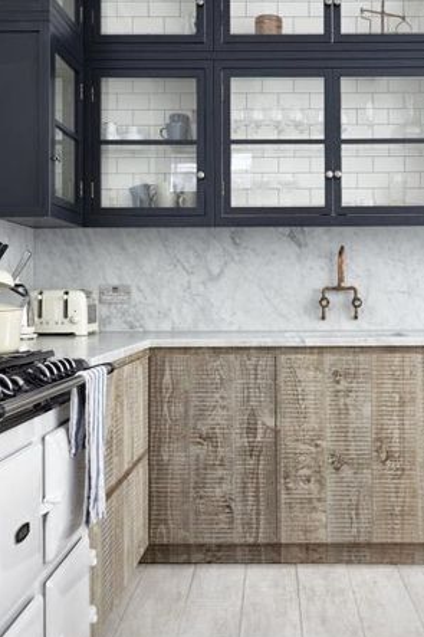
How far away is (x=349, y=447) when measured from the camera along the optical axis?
3946mm

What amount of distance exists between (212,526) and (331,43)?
201 centimetres

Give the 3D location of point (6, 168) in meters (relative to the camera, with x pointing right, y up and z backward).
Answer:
(-0.73, 0.53, -3.59)

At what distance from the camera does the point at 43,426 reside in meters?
2.08

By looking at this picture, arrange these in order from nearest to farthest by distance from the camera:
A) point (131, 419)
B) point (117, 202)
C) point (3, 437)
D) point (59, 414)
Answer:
point (3, 437) < point (59, 414) < point (131, 419) < point (117, 202)

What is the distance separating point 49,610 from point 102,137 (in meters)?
2.50

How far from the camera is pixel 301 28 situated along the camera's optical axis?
419cm

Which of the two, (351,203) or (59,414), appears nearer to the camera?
(59,414)

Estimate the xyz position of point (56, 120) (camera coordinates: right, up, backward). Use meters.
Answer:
(-0.57, 0.73, -3.71)

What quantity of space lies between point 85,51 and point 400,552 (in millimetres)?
2384

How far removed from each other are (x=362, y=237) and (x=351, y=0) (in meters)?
1.02

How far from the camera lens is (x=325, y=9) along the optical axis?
418 cm

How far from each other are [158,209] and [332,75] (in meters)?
0.90

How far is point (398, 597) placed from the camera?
3507 mm

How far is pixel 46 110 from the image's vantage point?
11.8 ft

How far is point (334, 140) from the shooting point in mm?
4187

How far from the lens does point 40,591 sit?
2039 mm

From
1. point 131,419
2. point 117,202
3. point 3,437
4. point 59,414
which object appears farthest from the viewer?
point 117,202

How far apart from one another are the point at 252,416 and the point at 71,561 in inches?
67.1

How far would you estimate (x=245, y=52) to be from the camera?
13.6 ft

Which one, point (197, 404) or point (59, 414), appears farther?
point (197, 404)

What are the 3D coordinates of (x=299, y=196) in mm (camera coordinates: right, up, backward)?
(360, 502, -4191)

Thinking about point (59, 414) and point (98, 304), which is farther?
point (98, 304)
